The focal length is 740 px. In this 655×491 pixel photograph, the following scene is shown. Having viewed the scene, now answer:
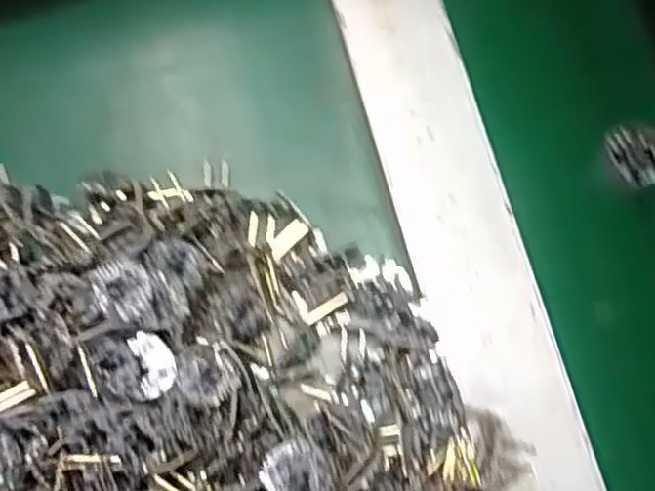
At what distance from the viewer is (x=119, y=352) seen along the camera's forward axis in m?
0.287

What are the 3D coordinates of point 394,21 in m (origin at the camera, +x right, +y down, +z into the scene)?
(0.032, -0.105, 0.352)

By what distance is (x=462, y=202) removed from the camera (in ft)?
1.075

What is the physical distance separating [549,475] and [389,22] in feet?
0.707

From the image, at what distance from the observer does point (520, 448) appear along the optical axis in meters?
0.298

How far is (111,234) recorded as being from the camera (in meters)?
0.312

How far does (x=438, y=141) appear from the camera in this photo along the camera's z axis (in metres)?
0.335

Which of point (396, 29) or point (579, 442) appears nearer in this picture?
point (579, 442)

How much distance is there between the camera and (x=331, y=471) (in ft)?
0.919

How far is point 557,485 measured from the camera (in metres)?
0.296

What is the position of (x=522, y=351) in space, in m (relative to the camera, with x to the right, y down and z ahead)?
(0.084, 0.046, 0.311)

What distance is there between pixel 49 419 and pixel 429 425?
0.149 metres

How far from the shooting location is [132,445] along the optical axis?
0.932 feet

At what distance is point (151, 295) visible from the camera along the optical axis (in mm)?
292

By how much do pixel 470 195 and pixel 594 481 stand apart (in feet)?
0.430

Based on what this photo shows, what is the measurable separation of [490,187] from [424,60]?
7.0 centimetres

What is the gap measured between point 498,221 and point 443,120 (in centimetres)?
5.3

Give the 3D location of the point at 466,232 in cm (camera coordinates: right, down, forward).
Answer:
(6.2, -0.5, 32.5)

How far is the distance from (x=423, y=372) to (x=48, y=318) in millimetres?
153

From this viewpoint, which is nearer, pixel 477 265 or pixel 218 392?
pixel 218 392

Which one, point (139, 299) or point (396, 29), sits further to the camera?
point (396, 29)
